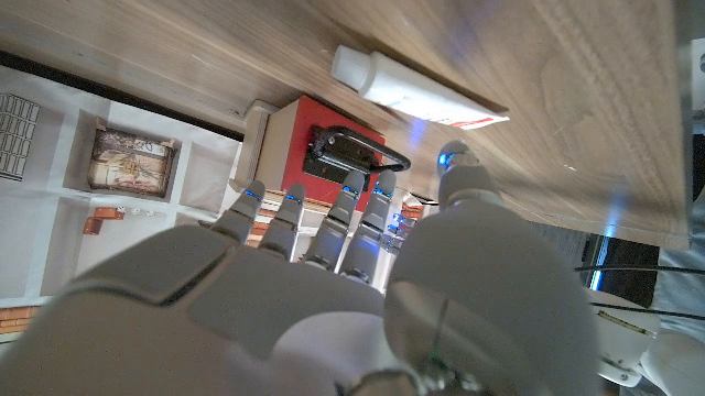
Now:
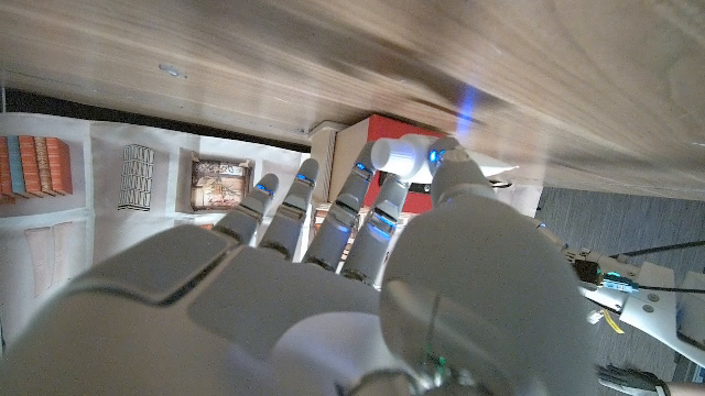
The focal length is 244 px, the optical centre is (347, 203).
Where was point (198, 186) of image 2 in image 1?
[101, 160]
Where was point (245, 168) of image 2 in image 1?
[168, 149]
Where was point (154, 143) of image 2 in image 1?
[42, 98]
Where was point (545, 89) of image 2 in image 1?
[453, 84]
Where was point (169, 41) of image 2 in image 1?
out of view
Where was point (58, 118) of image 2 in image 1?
out of view
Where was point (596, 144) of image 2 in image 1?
[499, 159]
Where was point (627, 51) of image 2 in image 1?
[509, 44]
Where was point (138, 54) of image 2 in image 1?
out of view
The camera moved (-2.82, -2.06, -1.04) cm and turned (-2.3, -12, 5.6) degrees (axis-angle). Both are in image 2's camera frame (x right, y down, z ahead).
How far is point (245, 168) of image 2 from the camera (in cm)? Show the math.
Same point in image 1: (168, 149)
Lens distortion: small
Without the rotation = (168, 149) rotated by (2.3, 12, -5.6) degrees = (232, 159)
Parallax in x = 232 − 245 = -13 px
Pixels from centre = 232 − 347 = -115 px
Depth = (focal length × move right − pixels from centre × move ahead) ÷ parallax = (244 × (-2.82) − (-115) × (-1.04)) ÷ (-13) = (-688.08 − 119.6) ÷ (-13) = -807.68 ÷ (-13) = 62.1 cm
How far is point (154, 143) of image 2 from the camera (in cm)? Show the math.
Same point in image 1: (42, 98)
Lens distortion: small, but non-square pixels can throw off triangulation
Depth ≈ 55.5 cm
